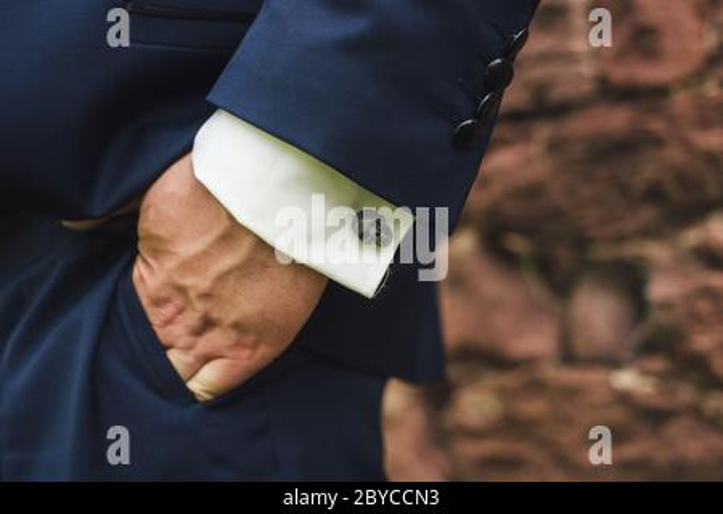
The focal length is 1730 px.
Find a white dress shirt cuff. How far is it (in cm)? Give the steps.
Location: (298, 203)
Endpoints: (196, 135), (389, 264)
Size in pixels = √((389 − 196)² + (264 − 135)²) = 232 px
Actual size ≈ 10.3 cm
Depth = focal length × actual size / size in pixels = 1730 × 10.3 / 232 = 76.8 cm
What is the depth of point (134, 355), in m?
0.817
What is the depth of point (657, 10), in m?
1.063
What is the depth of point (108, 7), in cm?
78.1
